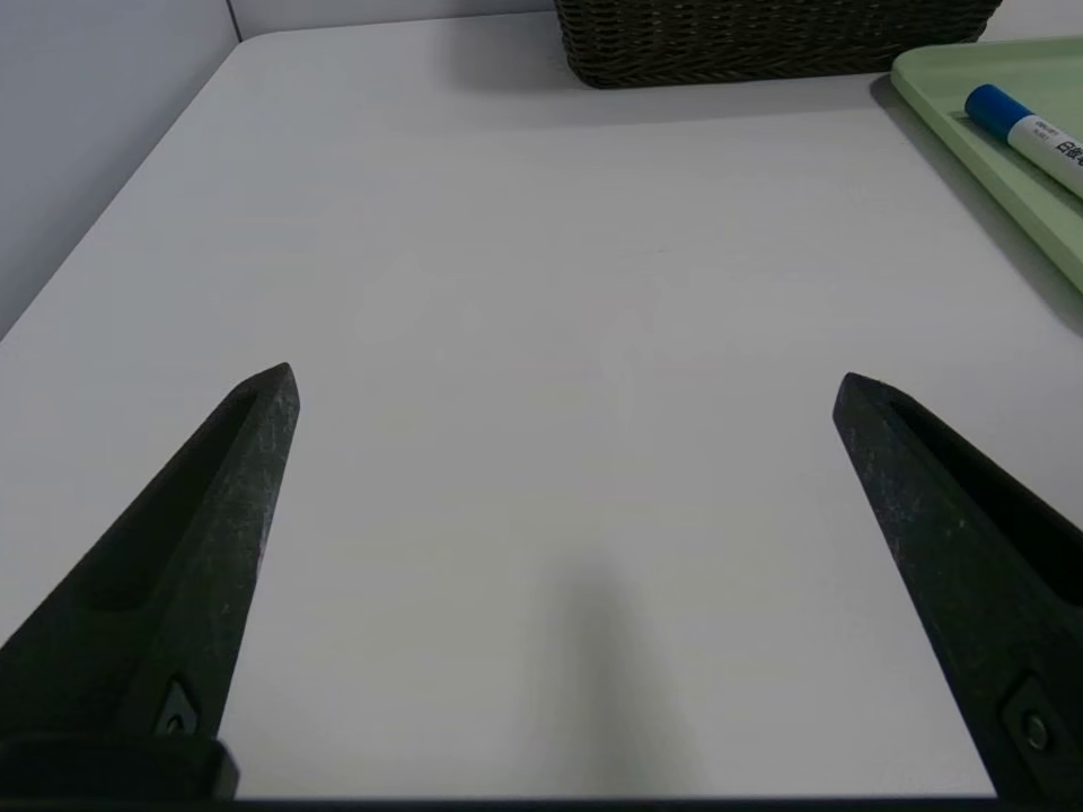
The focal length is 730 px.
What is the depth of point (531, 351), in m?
0.27
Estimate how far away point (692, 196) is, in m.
0.34
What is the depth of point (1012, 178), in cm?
32.5
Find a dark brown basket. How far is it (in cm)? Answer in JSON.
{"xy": [641, 43], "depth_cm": 40.8}
